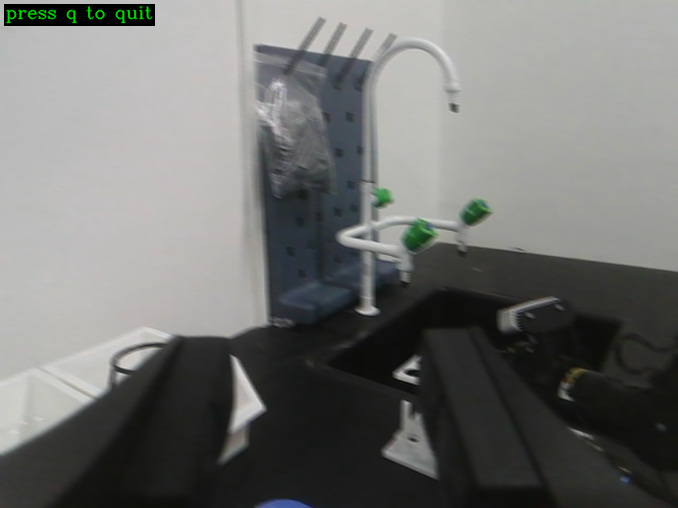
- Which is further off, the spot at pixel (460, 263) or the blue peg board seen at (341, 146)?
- The spot at pixel (460, 263).
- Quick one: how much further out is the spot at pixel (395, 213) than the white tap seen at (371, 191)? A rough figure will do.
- 46 centimetres.
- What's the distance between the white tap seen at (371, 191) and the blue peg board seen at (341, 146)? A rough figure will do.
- 18 centimetres.
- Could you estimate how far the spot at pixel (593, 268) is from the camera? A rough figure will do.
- 145 centimetres.
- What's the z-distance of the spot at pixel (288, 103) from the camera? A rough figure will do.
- 100 centimetres.
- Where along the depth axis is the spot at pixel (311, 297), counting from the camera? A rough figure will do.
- 108 centimetres.
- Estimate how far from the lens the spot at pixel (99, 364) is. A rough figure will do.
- 71 centimetres.
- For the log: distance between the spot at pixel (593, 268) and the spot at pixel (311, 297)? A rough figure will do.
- 85 centimetres.
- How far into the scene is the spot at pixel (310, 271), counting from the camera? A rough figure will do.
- 115 centimetres.
